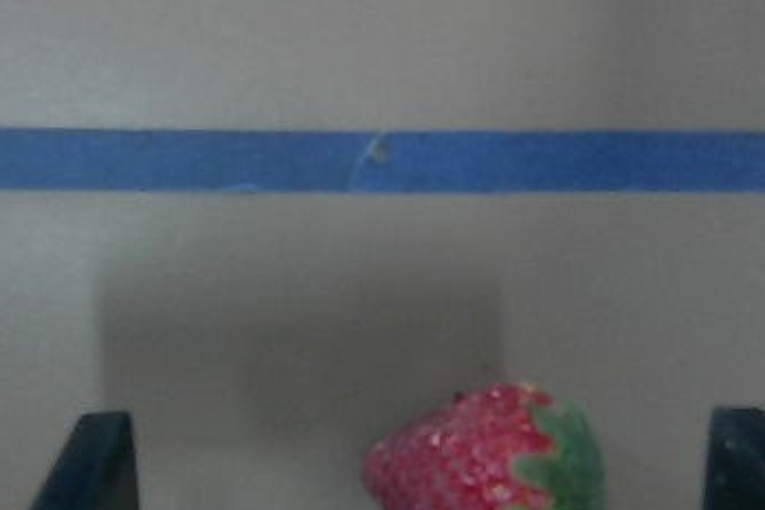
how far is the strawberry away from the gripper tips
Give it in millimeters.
about 14 mm
